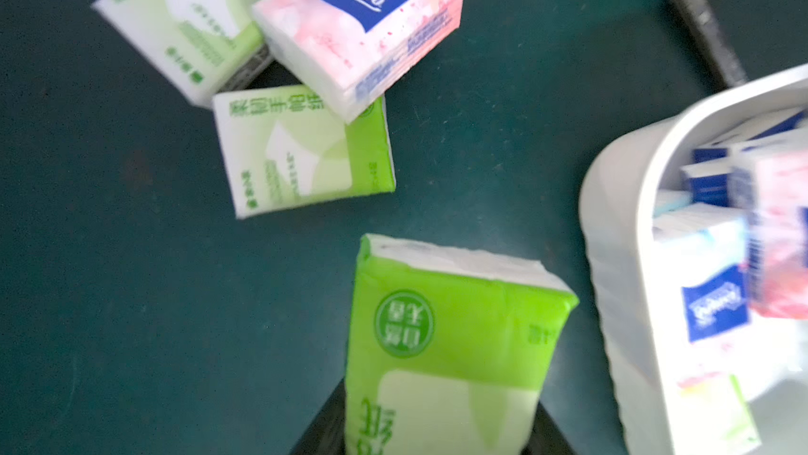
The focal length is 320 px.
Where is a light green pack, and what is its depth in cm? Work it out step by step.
Location: (458, 316)
Edge pixels: (347, 369), (539, 391)
Apparent size = √((539 - 347)² + (391 - 369)²) = 193 px
Real size ≈ 4.0 cm
Depth = focal length × real size / apparent size = 320 × 4.0 / 193 = 6.6 cm
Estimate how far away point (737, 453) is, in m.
0.182
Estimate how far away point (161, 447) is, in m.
0.174
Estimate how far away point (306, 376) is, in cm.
18.1
